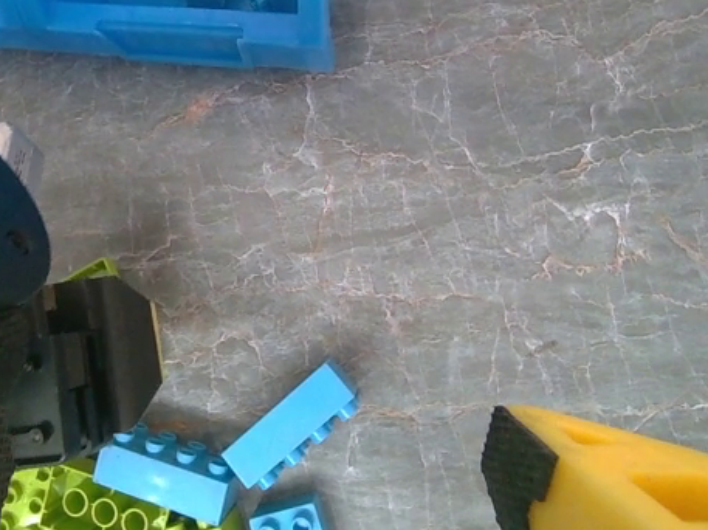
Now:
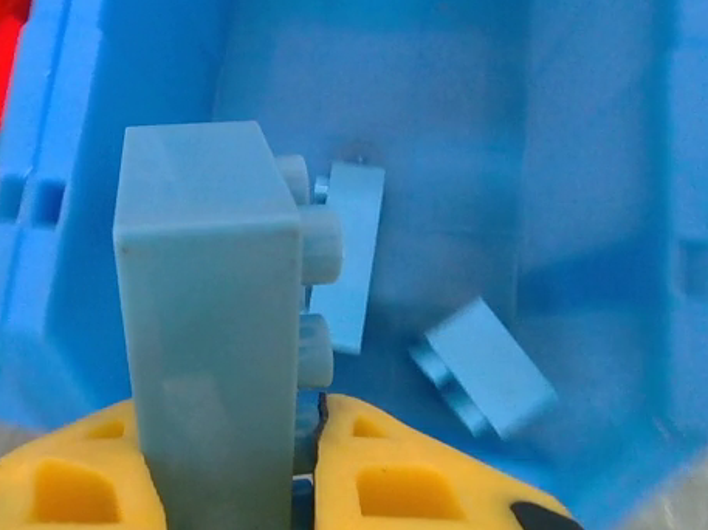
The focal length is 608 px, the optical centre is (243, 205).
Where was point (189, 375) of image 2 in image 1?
moved
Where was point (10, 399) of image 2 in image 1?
out of view
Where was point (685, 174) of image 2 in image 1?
out of view
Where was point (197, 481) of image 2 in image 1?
on the gripper
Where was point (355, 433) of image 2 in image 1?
on the gripper
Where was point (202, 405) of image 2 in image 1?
moved
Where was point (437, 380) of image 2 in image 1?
out of view
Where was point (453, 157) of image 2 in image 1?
out of view
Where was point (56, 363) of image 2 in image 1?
out of view
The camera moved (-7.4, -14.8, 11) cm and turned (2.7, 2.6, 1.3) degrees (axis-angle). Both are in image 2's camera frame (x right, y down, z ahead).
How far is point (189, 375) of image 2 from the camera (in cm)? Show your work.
In image 1: it moved, so can't triangulate
Estimated depth ≈ 6.8 cm
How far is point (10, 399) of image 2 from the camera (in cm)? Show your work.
In image 1: out of view, so can't triangulate
Estimated depth ≈ 19.8 cm
